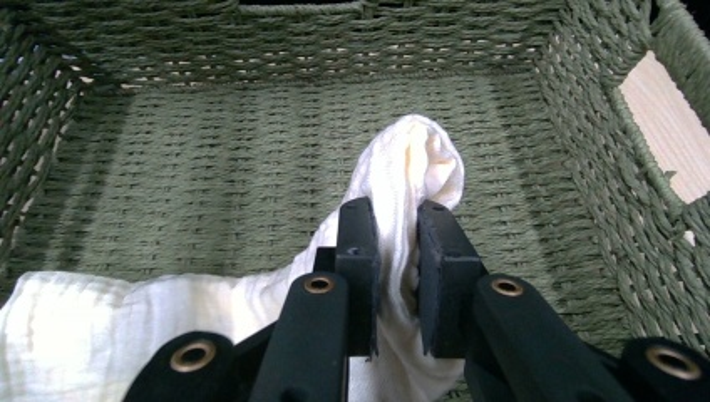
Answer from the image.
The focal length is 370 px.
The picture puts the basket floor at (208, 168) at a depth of 26.8 centimeters.
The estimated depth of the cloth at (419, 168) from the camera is 8.5 centimeters.
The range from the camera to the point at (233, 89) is 30.3 centimeters.
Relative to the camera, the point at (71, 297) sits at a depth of 18.3 centimeters.
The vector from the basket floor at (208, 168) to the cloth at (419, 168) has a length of 22.0 centimeters.
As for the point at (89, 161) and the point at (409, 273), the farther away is the point at (89, 161).
